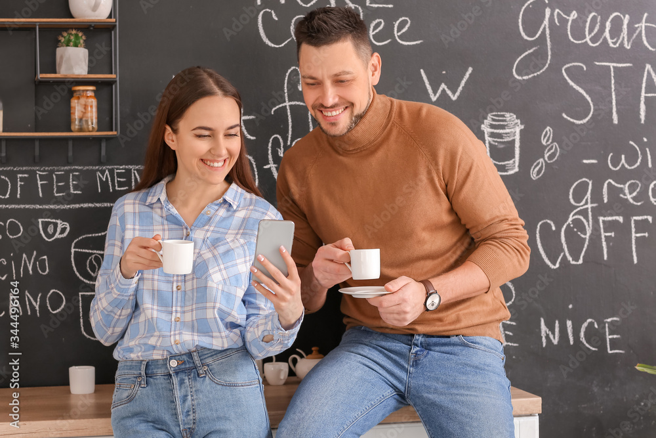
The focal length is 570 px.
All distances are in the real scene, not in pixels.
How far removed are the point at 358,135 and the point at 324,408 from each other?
881 mm

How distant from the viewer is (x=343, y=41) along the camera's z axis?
5.89ft

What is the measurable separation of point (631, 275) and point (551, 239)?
39 cm

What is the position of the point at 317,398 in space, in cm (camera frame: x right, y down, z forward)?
(-3, 52, 164)

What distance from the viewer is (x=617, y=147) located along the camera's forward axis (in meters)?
2.43

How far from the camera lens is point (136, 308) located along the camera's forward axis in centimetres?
165

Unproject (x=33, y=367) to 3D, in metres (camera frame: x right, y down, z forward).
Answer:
(-1.13, 0.57, 2.18)

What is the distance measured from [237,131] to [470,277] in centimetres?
85

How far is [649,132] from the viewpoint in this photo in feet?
7.99

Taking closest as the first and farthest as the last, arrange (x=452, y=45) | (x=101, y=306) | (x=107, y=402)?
(x=101, y=306)
(x=107, y=402)
(x=452, y=45)

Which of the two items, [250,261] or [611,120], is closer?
[250,261]

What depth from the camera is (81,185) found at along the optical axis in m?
2.18

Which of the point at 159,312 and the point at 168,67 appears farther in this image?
the point at 168,67

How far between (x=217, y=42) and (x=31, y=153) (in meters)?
0.83

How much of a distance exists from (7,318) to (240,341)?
109cm

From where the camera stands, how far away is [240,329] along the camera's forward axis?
1665mm

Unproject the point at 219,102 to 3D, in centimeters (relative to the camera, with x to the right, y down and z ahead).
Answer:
(-33, -36, 174)

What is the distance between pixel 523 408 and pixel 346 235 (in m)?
0.83

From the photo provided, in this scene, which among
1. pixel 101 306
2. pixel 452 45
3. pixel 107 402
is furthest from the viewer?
pixel 452 45

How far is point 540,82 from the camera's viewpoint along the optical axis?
2.39m

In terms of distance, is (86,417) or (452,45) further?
(452,45)

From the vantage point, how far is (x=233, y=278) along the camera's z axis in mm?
1672

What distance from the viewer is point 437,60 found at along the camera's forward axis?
2338mm
